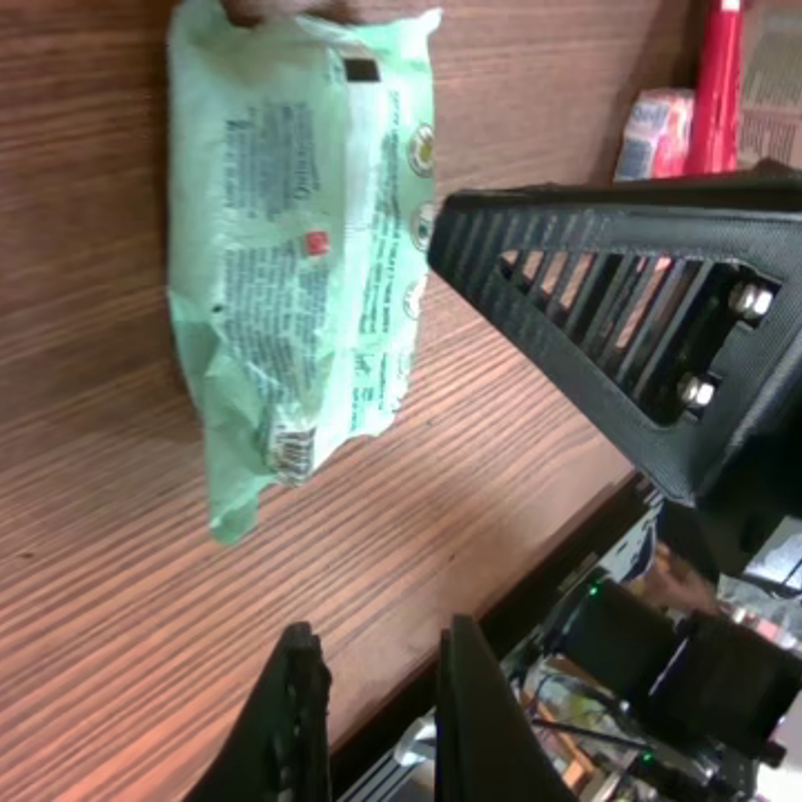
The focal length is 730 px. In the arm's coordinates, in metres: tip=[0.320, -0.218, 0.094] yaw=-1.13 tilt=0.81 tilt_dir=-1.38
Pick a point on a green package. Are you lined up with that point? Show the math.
Green package: at (304, 110)
Going straight down, the gripper lands at: (40, 347)
Gap right in the image ≈ 0.054 m
Gap up in the image ≈ 0.045 m
Image right, in the arm's axes = (cos(yaw), sin(yaw)) = (cos(-1.13), sin(-1.13)) = (0.427, -0.904)
Image up, in the arm's axes = (-sin(yaw), cos(yaw)) = (0.904, 0.427)
Move = gap right × image right + gap up × image up = 0.054 × (0.427, -0.904) + 0.045 × (0.904, 0.427) = (0.064, -0.030) m
New position = tip + move = (0.320, -0.218) + (0.064, -0.030) = (0.384, -0.248) m
Length of the move = √(0.064² + (-0.030)²) = 0.071 m
Lined up (within 0.02 m)? 0.071 ≥ 0.02, so no
